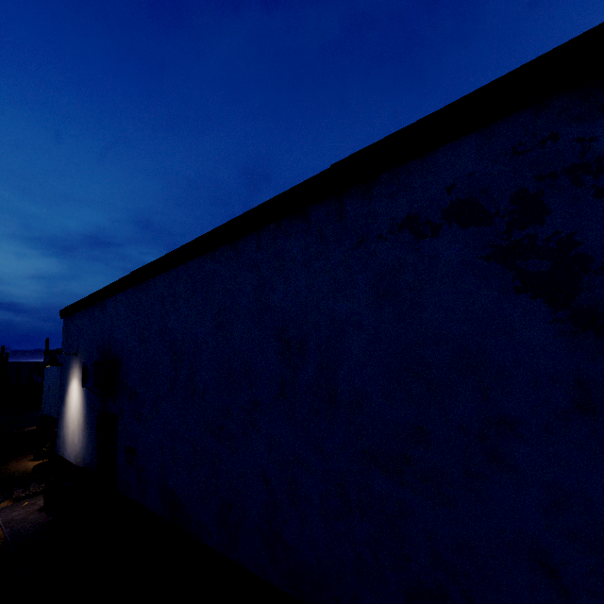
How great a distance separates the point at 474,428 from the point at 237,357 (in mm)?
2728

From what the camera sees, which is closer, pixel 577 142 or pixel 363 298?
pixel 577 142

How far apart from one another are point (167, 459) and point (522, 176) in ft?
18.7

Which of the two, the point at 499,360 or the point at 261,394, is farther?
the point at 261,394

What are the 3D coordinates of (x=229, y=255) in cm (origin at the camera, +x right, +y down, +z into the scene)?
(-101, -65, 421)

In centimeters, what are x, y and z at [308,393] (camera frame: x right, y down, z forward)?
(6, 95, 314)

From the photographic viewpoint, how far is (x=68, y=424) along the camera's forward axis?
329 inches

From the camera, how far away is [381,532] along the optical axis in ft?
8.30

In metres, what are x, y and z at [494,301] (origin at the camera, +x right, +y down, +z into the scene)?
(1.37, 0.00, 2.15)

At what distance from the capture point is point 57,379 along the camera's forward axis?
51.0 ft

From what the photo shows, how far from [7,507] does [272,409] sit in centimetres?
872

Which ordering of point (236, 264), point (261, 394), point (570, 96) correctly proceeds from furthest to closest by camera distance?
point (236, 264) → point (261, 394) → point (570, 96)

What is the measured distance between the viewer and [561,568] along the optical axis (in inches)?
71.6

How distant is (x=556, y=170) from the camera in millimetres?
1985

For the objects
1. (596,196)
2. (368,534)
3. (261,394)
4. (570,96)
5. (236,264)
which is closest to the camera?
(596,196)

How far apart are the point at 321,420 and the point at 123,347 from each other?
518 centimetres

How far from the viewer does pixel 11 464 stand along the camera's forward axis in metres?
10.6

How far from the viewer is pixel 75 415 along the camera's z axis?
8000 mm

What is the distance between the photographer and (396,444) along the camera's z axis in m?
2.51

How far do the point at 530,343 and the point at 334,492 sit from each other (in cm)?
212

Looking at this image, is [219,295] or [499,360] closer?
[499,360]

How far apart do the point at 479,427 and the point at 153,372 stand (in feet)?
16.7

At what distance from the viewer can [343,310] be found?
2945 mm
